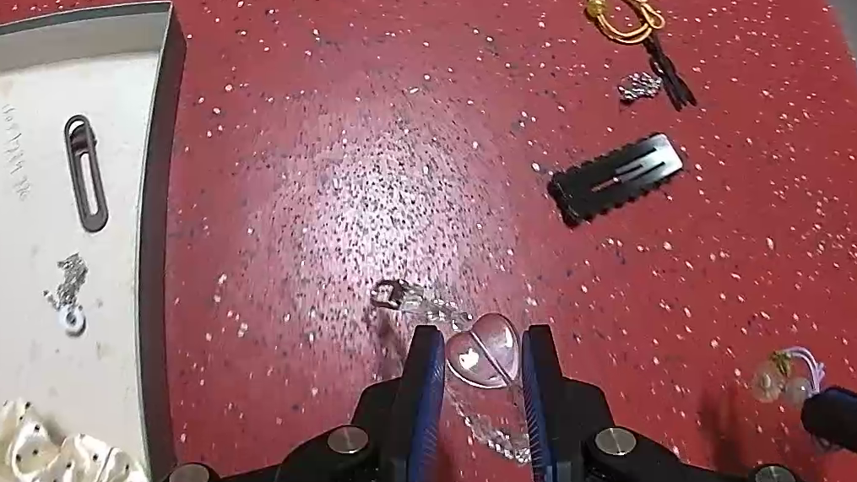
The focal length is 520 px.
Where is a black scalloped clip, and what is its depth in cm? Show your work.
Location: (618, 180)
Edge pixels: (604, 153), (627, 202)
Span in the image = sqrt((627 - 604)^2 + (202 - 153)^2) = 54 px
Actual span ≈ 2.9 cm
Distance = focal length * actual span / span in the image = 520 * 2.9 / 54 = 27.9 cm
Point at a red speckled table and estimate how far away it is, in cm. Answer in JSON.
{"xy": [394, 154], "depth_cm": 25.0}
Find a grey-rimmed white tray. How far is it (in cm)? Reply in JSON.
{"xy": [162, 138], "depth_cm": 20.5}
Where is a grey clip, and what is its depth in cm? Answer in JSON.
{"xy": [86, 176], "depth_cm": 19.9}
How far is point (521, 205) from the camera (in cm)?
25.9
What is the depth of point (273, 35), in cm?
25.5
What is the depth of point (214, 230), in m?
0.21
